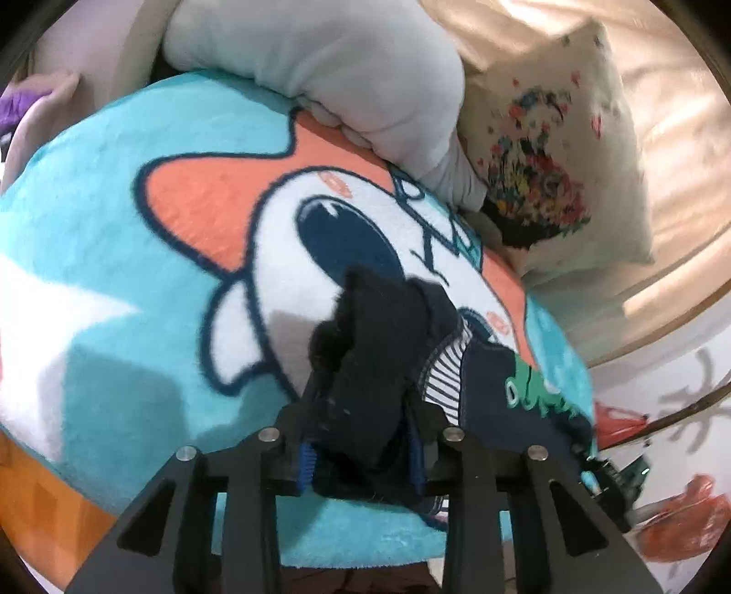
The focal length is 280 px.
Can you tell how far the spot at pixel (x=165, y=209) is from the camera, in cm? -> 12.5 cm.
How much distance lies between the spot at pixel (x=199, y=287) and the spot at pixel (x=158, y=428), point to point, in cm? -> They're about 7.3 cm apart.
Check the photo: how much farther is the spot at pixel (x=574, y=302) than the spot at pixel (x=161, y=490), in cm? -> The spot at pixel (x=574, y=302) is 42.3 cm farther back.
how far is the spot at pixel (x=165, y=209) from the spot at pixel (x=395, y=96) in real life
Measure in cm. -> Looks like 21.6 cm.
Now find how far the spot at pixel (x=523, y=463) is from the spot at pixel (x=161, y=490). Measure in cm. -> roughly 10.1 cm
